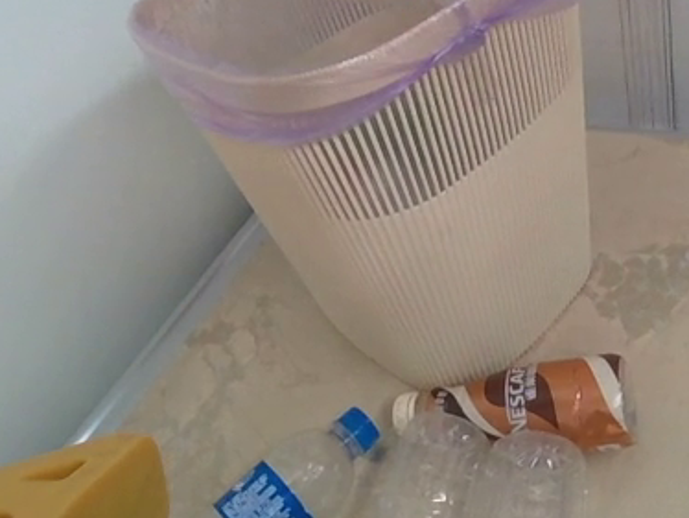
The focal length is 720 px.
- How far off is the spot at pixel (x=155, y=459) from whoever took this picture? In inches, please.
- around 3.9 inches
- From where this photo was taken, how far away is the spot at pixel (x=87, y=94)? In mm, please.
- around 674 millimetres
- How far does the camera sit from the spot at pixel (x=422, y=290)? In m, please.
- around 0.458 metres
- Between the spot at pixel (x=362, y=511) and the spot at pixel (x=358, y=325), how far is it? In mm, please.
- around 126 millimetres
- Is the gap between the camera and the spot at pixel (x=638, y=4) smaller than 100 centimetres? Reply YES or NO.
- YES
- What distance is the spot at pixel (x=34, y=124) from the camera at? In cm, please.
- around 63.7 centimetres
